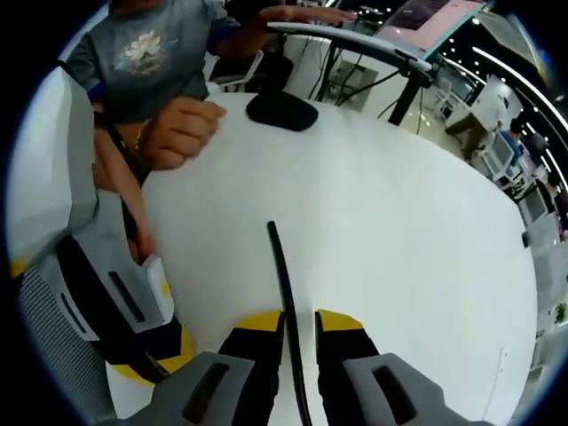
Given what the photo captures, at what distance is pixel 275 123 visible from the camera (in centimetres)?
22.6

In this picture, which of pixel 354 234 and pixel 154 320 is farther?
pixel 354 234

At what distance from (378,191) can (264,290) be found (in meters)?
0.165

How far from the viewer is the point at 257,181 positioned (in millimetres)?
183

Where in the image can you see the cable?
[282,267]

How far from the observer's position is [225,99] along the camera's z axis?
256 millimetres

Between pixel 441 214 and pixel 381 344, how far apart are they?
0.199 meters

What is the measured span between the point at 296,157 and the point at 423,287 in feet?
0.667

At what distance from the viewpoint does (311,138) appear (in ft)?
0.747

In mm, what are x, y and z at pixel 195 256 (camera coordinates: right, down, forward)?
(-80, 30, 140)

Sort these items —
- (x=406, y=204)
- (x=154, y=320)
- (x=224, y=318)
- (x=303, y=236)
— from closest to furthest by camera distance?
1. (x=154, y=320)
2. (x=224, y=318)
3. (x=303, y=236)
4. (x=406, y=204)

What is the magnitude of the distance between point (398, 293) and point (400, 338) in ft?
0.150

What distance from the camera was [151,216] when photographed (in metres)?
0.147

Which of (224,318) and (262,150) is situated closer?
(224,318)

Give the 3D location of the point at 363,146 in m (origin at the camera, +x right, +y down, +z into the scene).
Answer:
(0.102, -0.105, 0.240)

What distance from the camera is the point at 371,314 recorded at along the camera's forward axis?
137 millimetres

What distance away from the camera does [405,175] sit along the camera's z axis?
0.748ft

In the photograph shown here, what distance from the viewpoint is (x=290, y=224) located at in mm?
166
